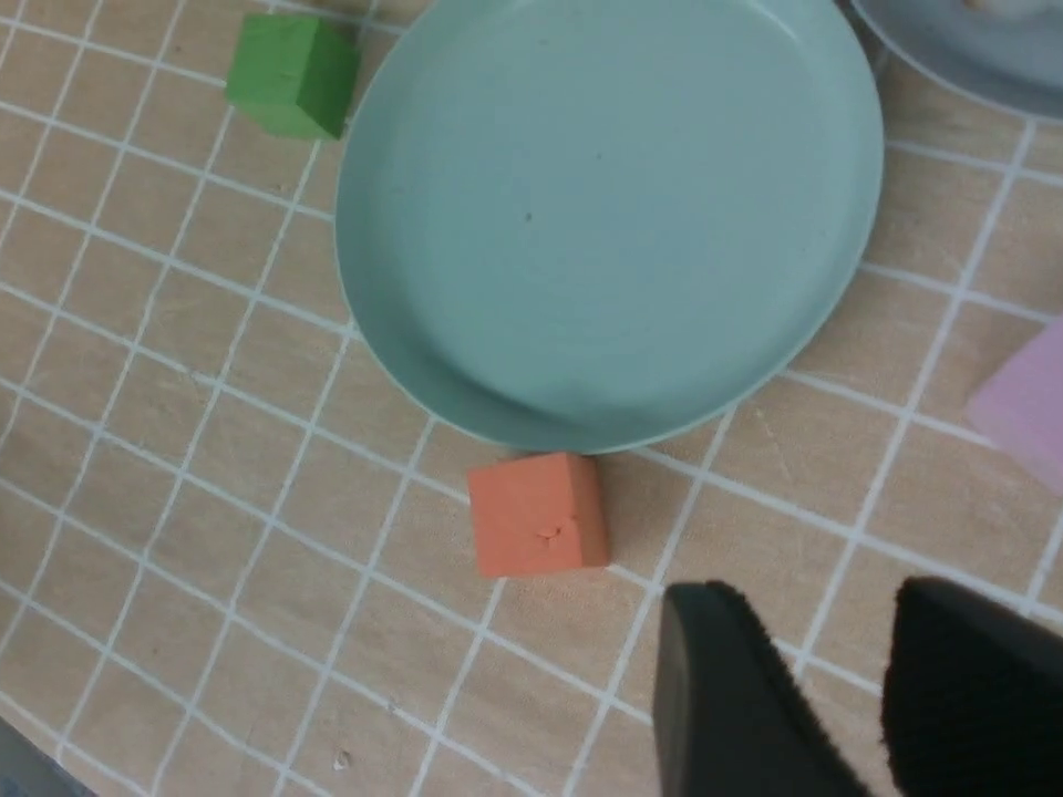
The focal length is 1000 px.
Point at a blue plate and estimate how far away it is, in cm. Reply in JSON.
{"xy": [612, 167], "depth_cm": 35.6}
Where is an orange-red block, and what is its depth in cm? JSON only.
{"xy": [538, 516], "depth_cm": 31.3}
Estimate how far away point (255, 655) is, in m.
0.385
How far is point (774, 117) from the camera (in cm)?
33.3
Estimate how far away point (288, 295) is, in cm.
40.5
